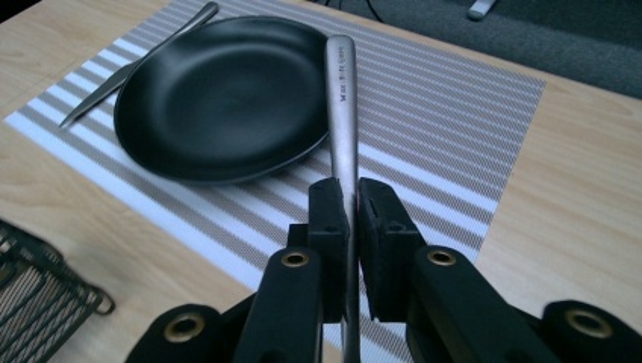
**Question:** the striped placemat located at (455, 114) or pixel (186, 174) nearer to camera
**Answer:** pixel (186, 174)

**Question:** From the camera, how far is the black plate located at (218, 99) (inches)? No need to be exact.
**Answer:** approx. 13 in

**Question:** Give me the depth of pixel (573, 186). (Unit: inches) No need to be exact.
**Answer:** approx. 10 in

**Question:** Compute the norm of the vector from the black plate located at (218, 99) to pixel (215, 15). (Unit: inches) No need to be exact.
**Answer:** approx. 6 in

**Question:** how far apart the striped placemat located at (455, 114) and pixel (573, 186)
(Unit: inches) No need to be exact.
**Answer:** approx. 4 in

**Question:** Please tell me the depth of pixel (202, 292) as seen from the camera. (Unit: inches) No need to be exact.
**Answer:** approx. 9 in

